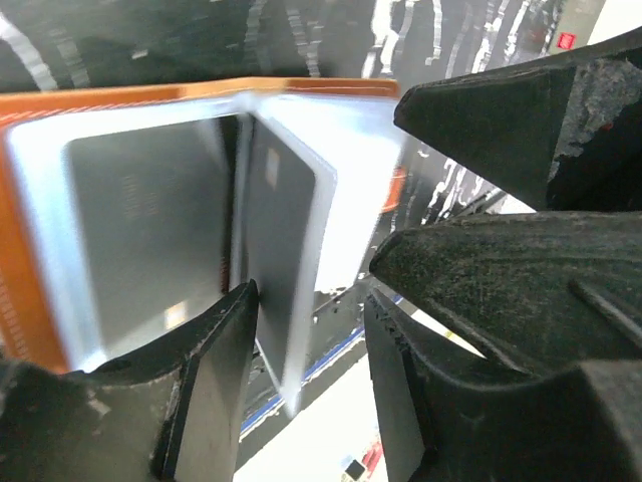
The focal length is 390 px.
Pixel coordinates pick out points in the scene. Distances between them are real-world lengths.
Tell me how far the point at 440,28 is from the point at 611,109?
118 millimetres

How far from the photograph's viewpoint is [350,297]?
308mm

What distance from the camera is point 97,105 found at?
0.09 m

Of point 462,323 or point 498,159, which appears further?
point 498,159

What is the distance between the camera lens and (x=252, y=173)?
137 mm

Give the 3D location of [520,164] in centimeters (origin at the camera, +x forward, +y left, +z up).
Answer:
(14.1, -7.5, 2.9)

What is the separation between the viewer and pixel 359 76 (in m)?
0.18

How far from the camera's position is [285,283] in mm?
129

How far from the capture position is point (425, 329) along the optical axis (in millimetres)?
99

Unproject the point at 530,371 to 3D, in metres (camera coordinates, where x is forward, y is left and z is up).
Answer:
(0.077, -0.043, -0.025)

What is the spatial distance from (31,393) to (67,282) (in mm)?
83

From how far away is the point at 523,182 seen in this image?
0.476ft

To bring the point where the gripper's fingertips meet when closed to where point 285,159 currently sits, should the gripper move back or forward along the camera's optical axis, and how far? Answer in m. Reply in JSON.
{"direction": "back", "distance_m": 0.033}

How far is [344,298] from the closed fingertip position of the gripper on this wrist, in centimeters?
15.3

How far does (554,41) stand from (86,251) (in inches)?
17.25

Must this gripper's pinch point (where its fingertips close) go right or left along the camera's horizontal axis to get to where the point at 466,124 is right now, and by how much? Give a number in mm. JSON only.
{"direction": "right", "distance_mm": 55}

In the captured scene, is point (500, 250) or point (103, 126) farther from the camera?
point (103, 126)

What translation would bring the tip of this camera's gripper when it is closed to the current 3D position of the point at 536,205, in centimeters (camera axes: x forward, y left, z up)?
(0.1, -8.7, 3.4)

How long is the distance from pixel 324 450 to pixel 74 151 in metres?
0.48

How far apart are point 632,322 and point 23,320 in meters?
0.14

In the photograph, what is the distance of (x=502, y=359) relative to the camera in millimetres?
77

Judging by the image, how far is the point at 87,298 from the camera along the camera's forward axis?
0.380ft

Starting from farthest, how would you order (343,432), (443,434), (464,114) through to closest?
(343,432), (464,114), (443,434)

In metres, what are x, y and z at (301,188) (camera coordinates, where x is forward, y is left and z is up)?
(0.111, 0.003, 0.016)

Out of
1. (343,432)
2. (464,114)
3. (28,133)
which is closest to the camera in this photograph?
(28,133)
